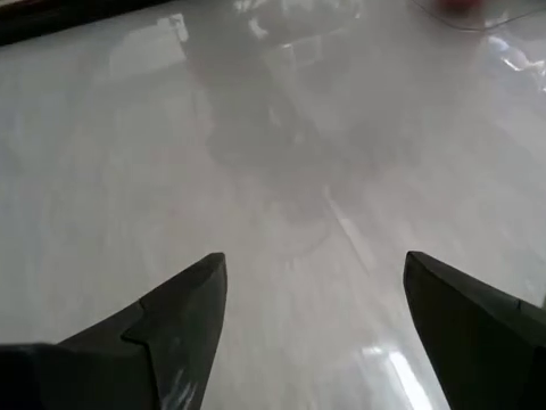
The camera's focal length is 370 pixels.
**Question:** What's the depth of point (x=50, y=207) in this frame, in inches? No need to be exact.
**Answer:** ~11 in

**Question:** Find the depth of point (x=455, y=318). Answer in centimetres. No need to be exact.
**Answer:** ~8 cm

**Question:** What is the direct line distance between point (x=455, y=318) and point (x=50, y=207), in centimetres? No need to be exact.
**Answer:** ~30 cm

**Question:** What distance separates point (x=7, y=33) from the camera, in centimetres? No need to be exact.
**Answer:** ~45 cm

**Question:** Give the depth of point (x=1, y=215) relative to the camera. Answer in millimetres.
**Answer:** ~288 mm

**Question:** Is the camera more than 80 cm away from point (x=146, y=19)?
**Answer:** No

